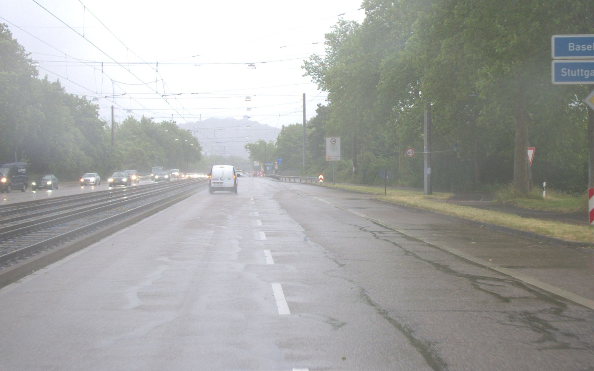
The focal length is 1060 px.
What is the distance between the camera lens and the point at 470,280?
1491 cm

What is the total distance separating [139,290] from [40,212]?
28.2m

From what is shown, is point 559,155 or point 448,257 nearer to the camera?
point 448,257

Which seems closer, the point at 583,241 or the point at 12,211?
the point at 583,241

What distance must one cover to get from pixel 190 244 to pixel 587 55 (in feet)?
33.6

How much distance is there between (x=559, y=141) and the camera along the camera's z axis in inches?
974

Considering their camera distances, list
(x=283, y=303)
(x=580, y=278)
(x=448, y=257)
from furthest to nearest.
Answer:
(x=448, y=257)
(x=580, y=278)
(x=283, y=303)

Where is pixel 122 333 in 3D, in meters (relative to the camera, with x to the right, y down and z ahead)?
(-1.61, 1.41, 9.88)

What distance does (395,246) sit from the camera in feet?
69.1

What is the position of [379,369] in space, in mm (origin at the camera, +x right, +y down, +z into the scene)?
(651, 1445, 8201)

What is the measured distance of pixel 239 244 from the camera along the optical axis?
21.5 meters

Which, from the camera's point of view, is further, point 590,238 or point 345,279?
point 590,238

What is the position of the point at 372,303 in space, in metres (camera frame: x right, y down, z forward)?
(0.90, 1.39, 12.25)

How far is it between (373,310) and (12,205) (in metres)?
32.6

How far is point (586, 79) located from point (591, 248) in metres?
5.24

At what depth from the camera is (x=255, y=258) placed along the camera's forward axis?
18460 millimetres

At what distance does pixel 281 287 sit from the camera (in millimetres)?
13661

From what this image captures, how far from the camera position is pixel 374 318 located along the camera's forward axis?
11085 millimetres

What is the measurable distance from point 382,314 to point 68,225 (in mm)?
21287

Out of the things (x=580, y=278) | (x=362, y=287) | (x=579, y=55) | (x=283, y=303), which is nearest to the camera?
(x=283, y=303)

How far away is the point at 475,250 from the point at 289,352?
468 inches

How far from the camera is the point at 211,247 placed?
67.3 feet

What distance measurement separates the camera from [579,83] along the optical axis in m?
24.5
